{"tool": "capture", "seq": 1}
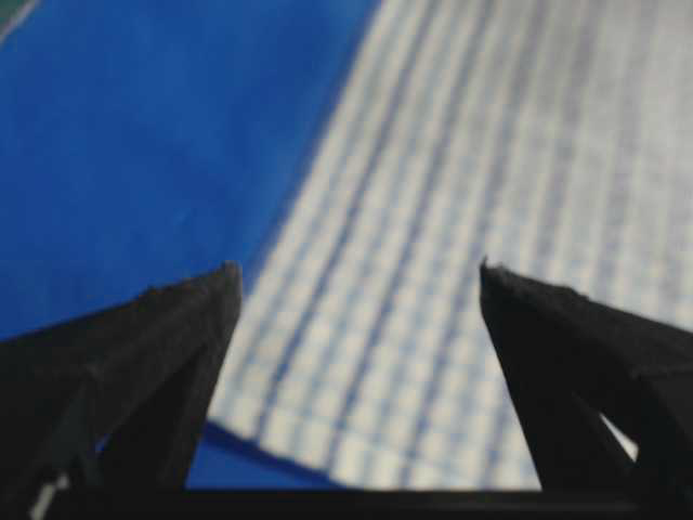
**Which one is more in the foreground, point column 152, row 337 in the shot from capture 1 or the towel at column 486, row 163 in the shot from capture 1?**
Point column 152, row 337 in the shot from capture 1

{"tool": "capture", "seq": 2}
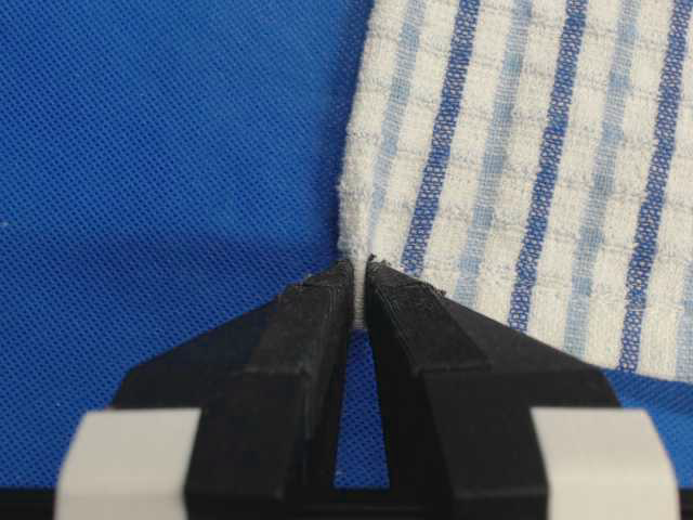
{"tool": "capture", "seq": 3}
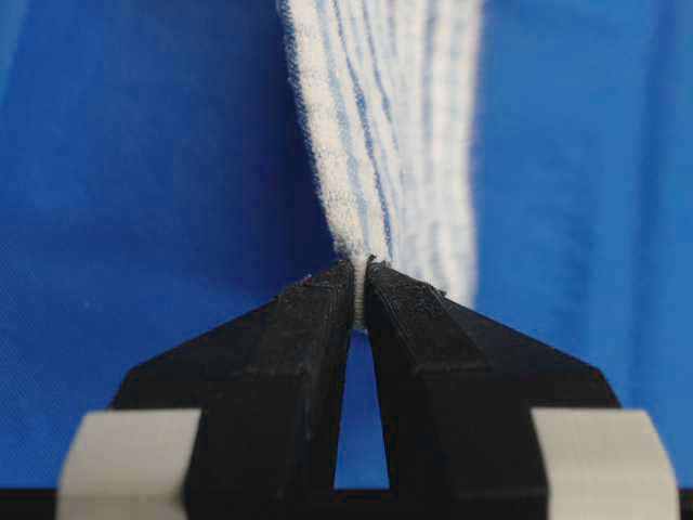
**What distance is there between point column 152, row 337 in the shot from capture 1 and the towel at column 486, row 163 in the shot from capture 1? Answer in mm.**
About 255 millimeters

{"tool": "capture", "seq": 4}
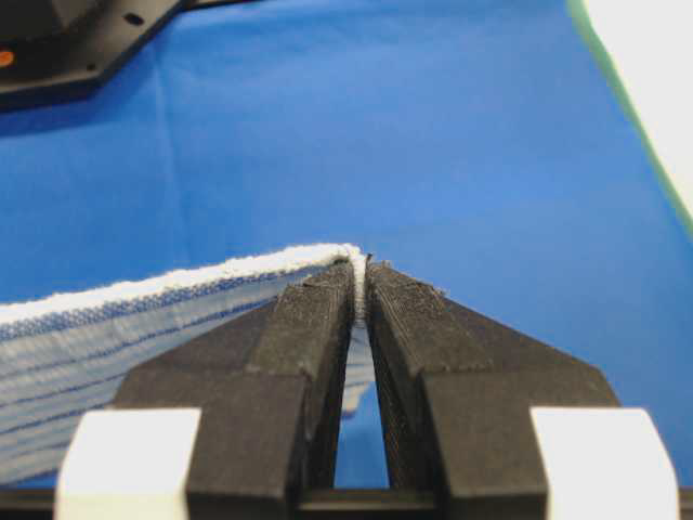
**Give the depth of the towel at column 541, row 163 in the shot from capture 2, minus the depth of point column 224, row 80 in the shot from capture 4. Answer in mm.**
-212 millimeters

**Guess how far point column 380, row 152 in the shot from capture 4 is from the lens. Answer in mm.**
About 369 millimeters

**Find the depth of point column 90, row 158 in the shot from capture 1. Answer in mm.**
About 320 millimeters

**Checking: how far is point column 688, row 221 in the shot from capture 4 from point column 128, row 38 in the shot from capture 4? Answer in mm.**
About 315 millimeters

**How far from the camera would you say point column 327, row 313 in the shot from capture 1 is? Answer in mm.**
About 288 millimeters

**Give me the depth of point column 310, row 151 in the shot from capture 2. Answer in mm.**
About 173 millimeters

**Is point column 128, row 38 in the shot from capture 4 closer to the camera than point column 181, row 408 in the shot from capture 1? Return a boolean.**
False

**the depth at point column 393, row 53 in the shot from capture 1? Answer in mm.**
About 359 millimeters

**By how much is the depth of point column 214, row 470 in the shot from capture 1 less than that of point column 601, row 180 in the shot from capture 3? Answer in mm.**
46 millimeters

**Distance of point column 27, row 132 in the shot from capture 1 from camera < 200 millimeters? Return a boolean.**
False

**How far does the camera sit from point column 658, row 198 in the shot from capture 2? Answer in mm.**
About 172 millimeters

